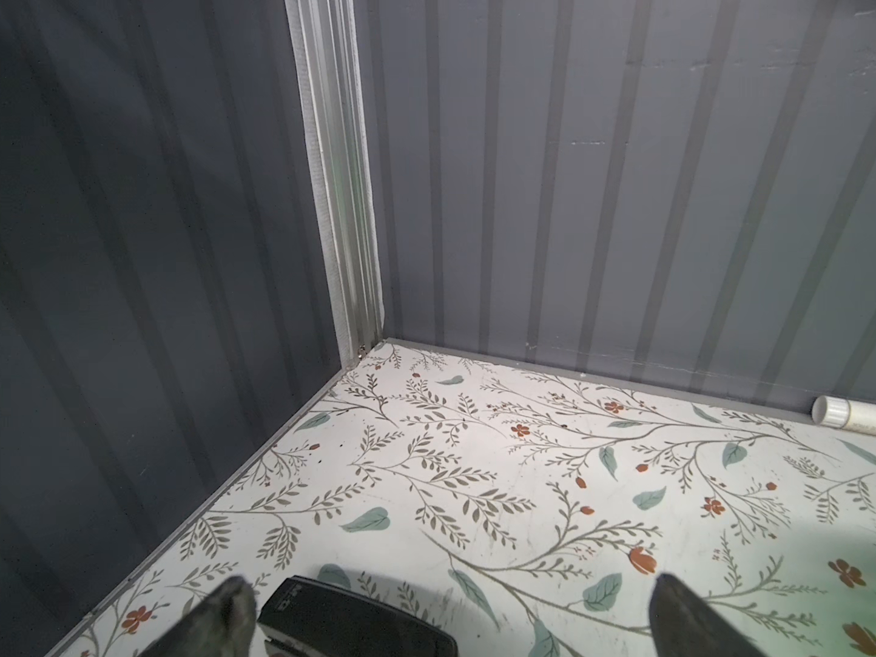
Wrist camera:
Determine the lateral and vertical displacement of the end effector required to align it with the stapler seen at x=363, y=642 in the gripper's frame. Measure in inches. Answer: 1.4 inches to the left, 3.5 inches down
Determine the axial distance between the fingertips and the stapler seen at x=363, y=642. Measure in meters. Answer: 0.042 meters
